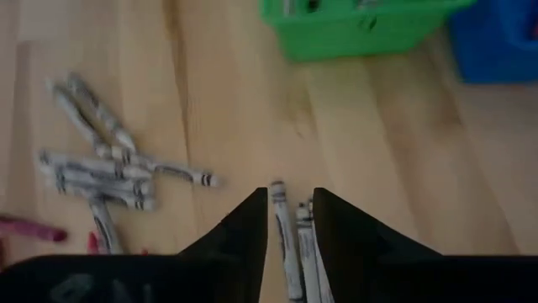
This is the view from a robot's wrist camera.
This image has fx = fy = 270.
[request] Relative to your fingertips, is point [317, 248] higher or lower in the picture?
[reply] Lower
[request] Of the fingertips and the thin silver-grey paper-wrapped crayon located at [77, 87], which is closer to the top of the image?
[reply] The thin silver-grey paper-wrapped crayon located at [77, 87]
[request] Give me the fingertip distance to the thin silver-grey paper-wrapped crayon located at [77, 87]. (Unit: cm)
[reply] About 20.0 cm
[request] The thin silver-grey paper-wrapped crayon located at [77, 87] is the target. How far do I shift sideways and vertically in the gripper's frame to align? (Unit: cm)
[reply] Left 16.0 cm; up 3.3 cm
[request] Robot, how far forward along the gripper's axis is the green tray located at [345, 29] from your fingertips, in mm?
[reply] About 76 mm
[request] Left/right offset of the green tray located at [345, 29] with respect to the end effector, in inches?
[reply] Right 1.3 in
